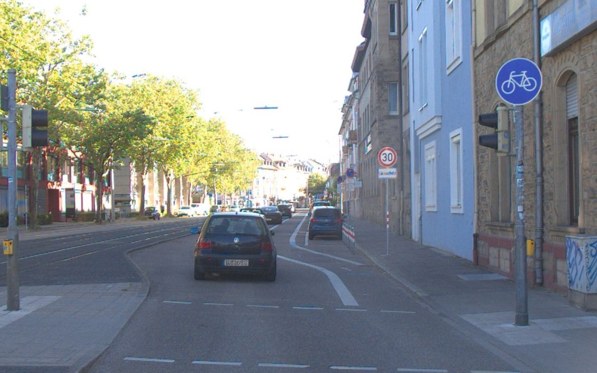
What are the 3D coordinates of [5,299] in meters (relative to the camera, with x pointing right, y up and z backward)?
(-4.64, -1.71, -12.10)

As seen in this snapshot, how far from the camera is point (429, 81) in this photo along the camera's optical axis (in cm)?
2542

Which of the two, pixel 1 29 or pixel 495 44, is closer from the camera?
pixel 495 44

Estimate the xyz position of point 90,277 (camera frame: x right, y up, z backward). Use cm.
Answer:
(-420, -175, -1544)

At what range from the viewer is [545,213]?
47.3 feet

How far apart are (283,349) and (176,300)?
4.37m

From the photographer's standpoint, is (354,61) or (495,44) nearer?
(495,44)

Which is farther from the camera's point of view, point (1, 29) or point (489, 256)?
point (1, 29)

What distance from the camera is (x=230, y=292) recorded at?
1403 centimetres

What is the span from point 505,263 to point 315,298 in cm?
527

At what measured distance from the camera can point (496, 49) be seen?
1727 centimetres

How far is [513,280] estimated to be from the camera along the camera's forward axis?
1553cm

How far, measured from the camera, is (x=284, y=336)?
31.0ft

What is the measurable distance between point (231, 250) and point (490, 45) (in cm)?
752

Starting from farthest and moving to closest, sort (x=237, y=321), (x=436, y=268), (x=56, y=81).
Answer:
(x=56, y=81) → (x=436, y=268) → (x=237, y=321)

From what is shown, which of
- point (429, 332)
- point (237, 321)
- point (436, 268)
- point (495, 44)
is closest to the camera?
point (429, 332)

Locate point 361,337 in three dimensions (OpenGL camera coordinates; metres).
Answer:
(0.77, -1.76, -9.38)

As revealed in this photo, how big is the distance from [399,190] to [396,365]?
29.2 m

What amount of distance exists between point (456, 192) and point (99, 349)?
16.1 metres

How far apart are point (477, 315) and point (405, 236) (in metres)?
23.1

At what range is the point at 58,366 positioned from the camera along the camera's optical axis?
281 inches

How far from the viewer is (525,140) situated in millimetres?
15103

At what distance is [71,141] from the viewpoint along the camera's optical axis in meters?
64.3
